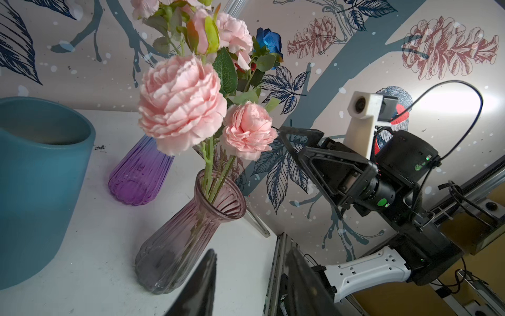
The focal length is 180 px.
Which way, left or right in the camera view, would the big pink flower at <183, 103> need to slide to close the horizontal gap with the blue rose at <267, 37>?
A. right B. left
A

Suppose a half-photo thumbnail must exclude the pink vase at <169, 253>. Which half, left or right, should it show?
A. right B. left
A

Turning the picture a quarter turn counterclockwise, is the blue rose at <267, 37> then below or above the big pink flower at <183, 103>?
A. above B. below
A

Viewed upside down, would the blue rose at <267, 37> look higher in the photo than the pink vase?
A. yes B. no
B

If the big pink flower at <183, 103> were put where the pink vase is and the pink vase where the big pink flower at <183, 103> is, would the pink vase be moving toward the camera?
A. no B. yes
B

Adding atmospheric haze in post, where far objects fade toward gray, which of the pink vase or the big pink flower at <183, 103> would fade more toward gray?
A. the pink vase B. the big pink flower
A

